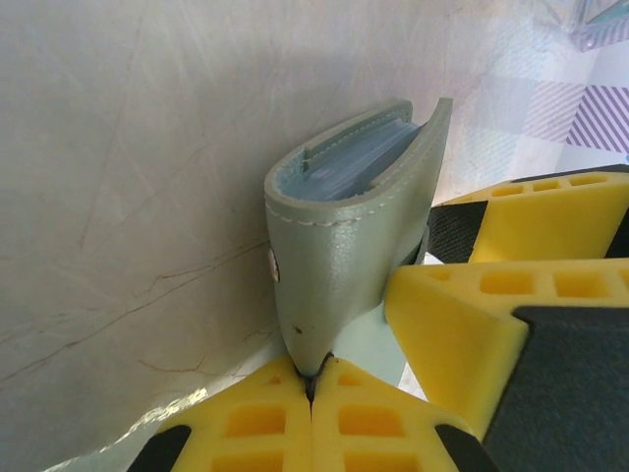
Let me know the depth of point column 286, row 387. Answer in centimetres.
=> 7.5 cm
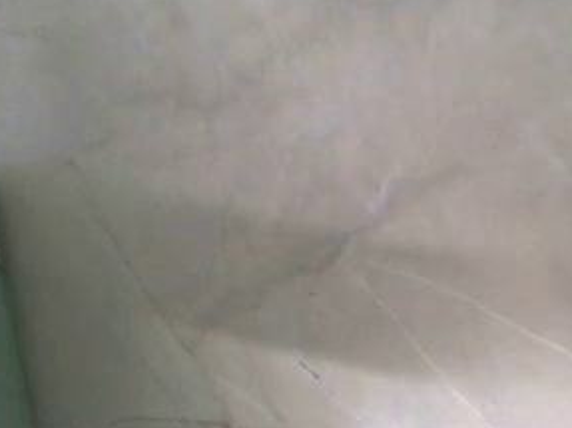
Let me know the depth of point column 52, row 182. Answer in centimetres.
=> 15.8 cm
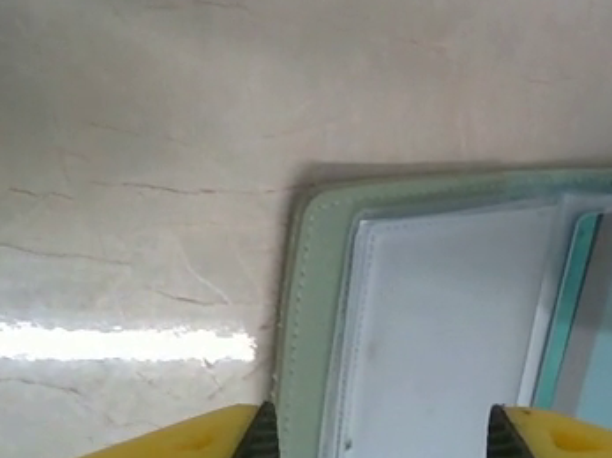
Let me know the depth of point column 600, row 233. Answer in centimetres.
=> 18.3 cm
